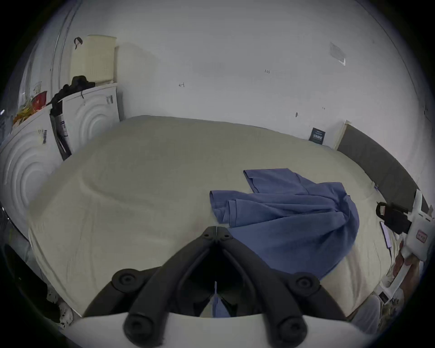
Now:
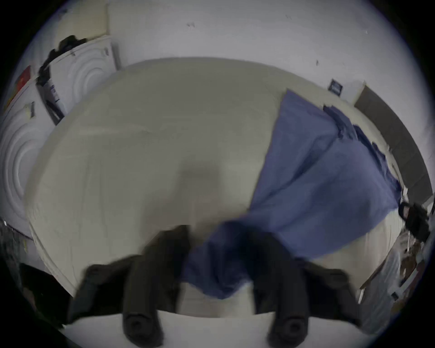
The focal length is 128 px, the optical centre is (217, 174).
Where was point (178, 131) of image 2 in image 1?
[138, 208]
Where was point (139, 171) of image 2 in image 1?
[114, 229]
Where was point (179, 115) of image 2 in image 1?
[142, 195]
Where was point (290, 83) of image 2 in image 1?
[257, 149]
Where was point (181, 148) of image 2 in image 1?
[137, 221]
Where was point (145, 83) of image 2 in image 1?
[133, 152]
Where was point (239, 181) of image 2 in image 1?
[162, 248]
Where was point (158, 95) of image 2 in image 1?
[136, 171]
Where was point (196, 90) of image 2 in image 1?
[162, 171]
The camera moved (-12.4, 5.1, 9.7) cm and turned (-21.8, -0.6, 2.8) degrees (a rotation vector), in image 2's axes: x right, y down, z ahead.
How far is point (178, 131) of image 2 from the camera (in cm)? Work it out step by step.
In image 1: (138, 208)
Lens distortion: too large to triangulate
Estimated depth ≈ 18.0 cm
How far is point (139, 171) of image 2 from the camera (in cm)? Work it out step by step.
In image 1: (114, 229)
Lens distortion: too large to triangulate
Estimated depth ≈ 14.3 cm
